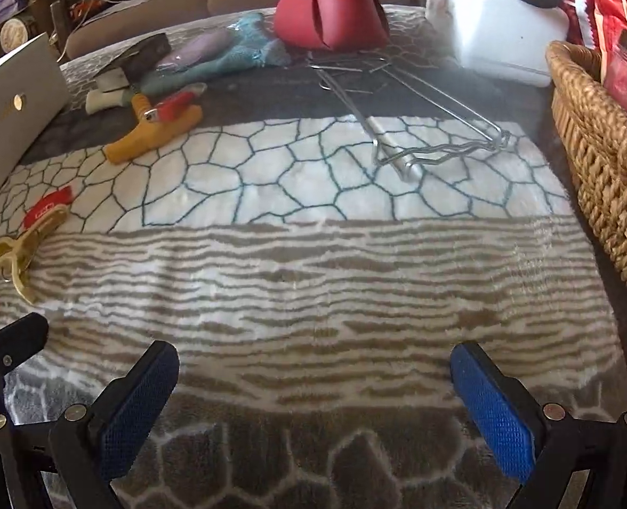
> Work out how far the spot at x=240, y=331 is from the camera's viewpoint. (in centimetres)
About 12.3cm.
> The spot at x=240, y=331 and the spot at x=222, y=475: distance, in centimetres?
About 5.6cm.
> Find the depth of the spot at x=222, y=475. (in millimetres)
About 90mm.
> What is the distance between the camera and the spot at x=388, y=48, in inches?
About 11.3in.
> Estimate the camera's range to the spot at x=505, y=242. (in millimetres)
About 139mm.
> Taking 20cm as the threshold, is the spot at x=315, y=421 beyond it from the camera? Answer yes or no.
No.
